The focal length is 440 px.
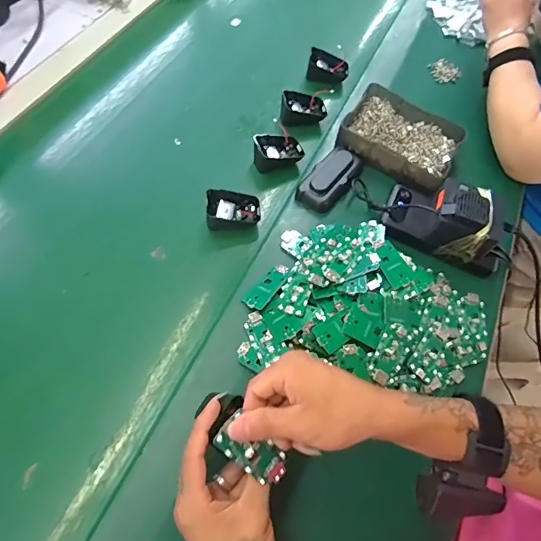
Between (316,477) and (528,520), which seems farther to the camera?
(316,477)

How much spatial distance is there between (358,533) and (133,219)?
0.504 m

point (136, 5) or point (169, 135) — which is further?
point (136, 5)

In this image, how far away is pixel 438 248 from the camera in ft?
1.758

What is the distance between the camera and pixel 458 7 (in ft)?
2.600

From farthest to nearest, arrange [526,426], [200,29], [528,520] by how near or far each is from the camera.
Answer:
[200,29]
[528,520]
[526,426]

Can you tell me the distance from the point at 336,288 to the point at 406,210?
0.479ft

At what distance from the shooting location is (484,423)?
1.169ft

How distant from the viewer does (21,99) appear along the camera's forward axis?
64.5 centimetres

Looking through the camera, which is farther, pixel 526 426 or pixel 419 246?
pixel 419 246

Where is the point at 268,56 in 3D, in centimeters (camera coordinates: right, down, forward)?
(-0.3, -36.8, 72.2)

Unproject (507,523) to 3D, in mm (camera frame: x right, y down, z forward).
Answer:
(241, 255, 454)

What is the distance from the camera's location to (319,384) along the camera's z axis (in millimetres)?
349

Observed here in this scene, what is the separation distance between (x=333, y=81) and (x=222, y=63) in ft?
0.619

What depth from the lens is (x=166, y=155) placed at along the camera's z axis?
0.656 m

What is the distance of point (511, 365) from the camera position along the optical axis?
115.7cm

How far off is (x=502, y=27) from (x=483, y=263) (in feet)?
1.239

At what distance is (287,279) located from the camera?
1.660 feet

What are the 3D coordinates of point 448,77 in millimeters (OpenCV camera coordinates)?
(307, -332, 713)

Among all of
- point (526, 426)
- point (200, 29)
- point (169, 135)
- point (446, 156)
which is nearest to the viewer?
point (526, 426)

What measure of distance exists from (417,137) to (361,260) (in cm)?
24.5

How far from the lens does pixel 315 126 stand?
659mm

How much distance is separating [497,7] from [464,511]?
669 millimetres
